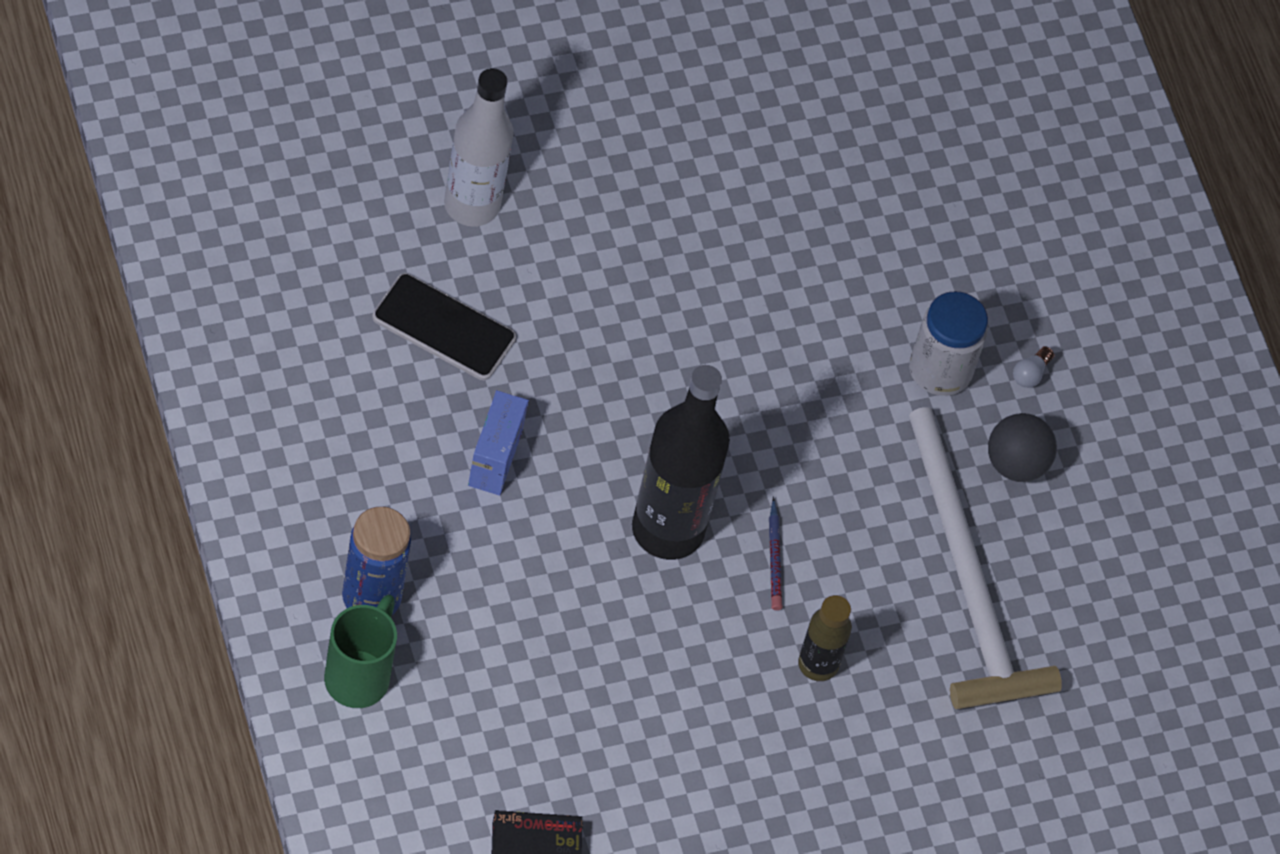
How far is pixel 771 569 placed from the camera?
17.063 feet

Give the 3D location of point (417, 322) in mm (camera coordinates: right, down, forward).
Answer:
(-231, -108, 5297)

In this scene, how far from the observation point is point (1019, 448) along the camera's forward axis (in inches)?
206.35

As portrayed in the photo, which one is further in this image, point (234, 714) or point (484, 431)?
point (234, 714)

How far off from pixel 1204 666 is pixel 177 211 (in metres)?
1.165

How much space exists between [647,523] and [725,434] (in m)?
0.162

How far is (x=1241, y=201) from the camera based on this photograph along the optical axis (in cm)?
662.8

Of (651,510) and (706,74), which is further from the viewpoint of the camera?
(706,74)

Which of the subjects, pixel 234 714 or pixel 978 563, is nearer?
pixel 978 563

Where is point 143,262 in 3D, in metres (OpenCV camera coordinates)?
(-0.515, -0.171, 5.304)

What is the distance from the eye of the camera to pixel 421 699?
508.9 centimetres

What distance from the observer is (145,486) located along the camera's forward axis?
6225 millimetres

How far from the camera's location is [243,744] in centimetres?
606.7

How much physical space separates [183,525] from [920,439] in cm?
125.2

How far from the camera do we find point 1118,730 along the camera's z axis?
5.165m

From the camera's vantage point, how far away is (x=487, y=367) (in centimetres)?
528.0

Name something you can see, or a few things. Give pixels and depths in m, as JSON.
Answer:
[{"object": "phone", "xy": [444, 326], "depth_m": 5.299}, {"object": "jar", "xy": [949, 343], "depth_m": 5.248}]

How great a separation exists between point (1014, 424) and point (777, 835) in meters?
0.514
